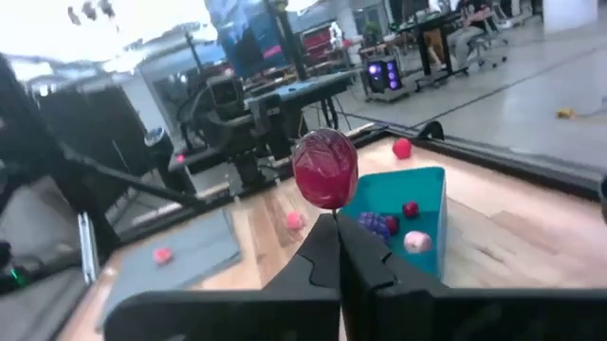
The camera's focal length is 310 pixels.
Which of the small red fruit at (391, 219) or the red cherry at (325, 156) survives longer if the picture is cropped downward from its top?
Answer: The small red fruit
Would it be correct to say the small red fruit at (391, 219) sits farther from the lens than the red cherry at (325, 156)?
Answer: Yes
Which direction should the small red fruit at (391, 219) be pushed, away from the camera or toward the camera, so it ends up the same distance from the lens as the red cherry at (325, 156)?
Answer: Toward the camera
